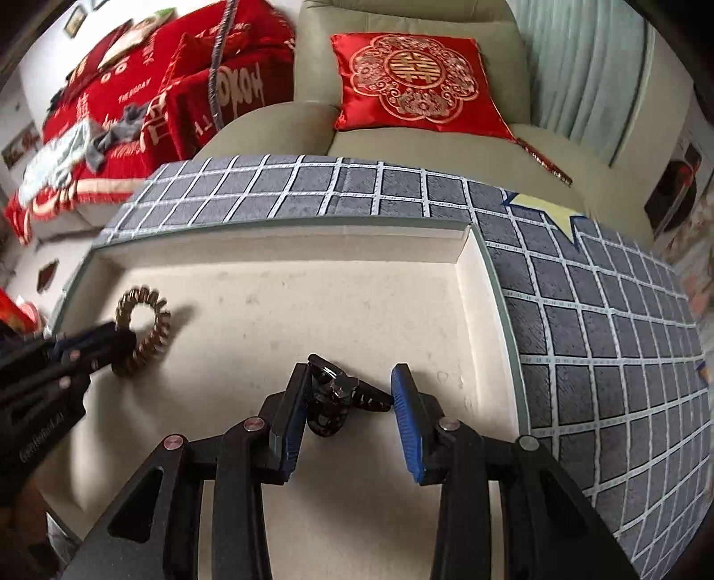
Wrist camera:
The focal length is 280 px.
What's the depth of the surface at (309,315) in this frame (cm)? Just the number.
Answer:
14.8
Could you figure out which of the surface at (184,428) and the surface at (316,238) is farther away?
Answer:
surface at (316,238)
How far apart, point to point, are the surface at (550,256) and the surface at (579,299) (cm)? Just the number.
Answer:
4.2
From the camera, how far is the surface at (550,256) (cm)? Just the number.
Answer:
17.2
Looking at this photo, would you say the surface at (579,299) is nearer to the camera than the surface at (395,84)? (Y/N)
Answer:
Y
